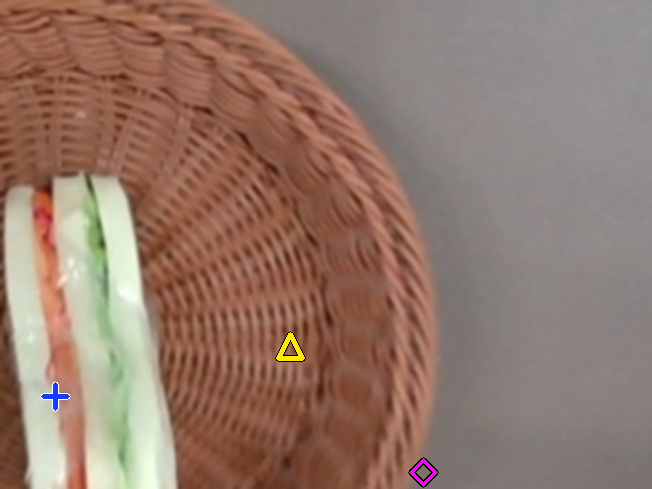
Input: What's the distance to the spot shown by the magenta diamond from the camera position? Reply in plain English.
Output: 44.6 centimetres.
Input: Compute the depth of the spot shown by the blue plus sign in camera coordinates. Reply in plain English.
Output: Approximately 32.6 centimetres.
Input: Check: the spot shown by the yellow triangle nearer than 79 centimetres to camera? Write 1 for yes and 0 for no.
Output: 1
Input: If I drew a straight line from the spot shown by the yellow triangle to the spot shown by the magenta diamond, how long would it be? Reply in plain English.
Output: About 9.0 centimetres.
